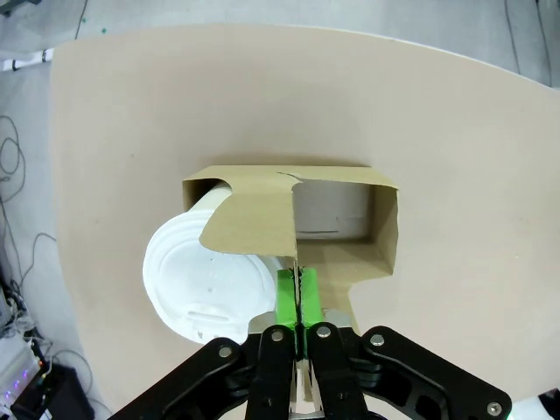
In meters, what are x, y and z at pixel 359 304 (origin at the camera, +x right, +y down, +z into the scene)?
(0.100, 0.114, 0.380)

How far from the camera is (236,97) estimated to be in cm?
31.9

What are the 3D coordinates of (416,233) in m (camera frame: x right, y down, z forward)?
(0.164, 0.022, 0.356)

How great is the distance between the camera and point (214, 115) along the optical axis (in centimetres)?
32.4

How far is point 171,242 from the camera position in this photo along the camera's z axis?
0.602 feet

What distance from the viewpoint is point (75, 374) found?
1.480m

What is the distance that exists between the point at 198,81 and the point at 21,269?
1.723 m

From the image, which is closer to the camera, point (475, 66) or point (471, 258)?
point (475, 66)

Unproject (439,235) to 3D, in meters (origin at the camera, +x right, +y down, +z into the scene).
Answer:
(0.197, 0.026, 0.357)

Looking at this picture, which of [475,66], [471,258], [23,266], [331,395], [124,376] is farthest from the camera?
[23,266]

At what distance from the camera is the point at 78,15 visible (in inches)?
39.54

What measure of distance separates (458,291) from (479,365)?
0.583 feet

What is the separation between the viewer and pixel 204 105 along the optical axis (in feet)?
1.053

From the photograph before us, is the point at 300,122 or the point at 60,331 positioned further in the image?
the point at 60,331

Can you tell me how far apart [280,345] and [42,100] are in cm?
158.9

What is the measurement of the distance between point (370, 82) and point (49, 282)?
67.65 inches

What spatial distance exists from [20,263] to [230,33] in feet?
5.754

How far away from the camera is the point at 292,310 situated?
132mm

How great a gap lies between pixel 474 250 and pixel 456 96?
0.650ft

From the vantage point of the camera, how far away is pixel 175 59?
30.7cm

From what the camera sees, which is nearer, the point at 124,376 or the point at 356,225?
the point at 356,225

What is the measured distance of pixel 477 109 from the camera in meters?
0.316

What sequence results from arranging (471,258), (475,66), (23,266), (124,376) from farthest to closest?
(23,266)
(124,376)
(471,258)
(475,66)
